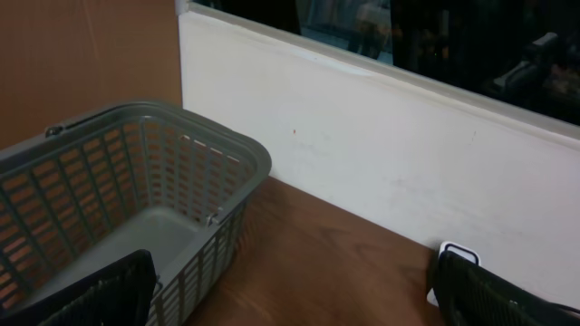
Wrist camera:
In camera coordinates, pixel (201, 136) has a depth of 504 millimetres.
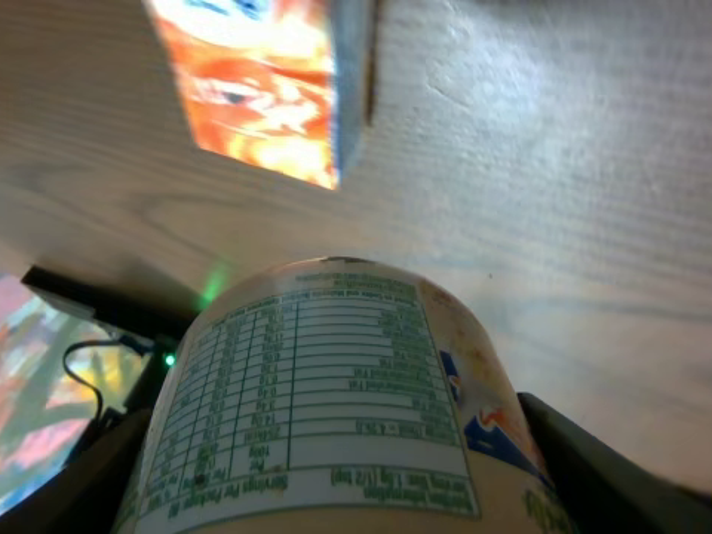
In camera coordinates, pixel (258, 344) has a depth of 73 millimetres.
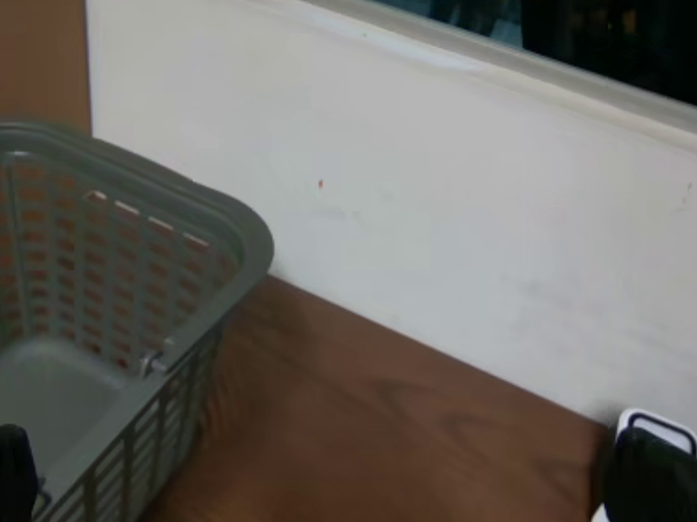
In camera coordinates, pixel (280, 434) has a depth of 642 millimetres.
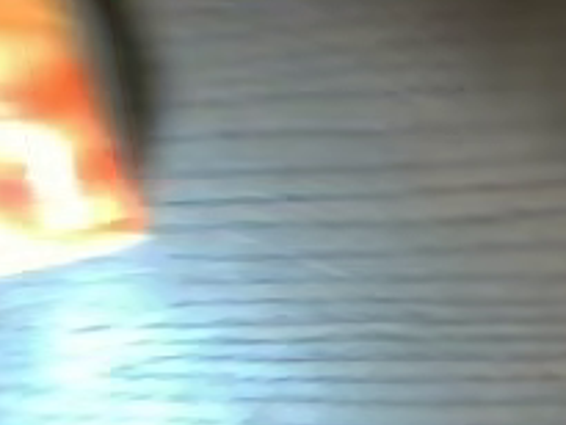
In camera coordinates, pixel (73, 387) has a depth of 160 millimetres.
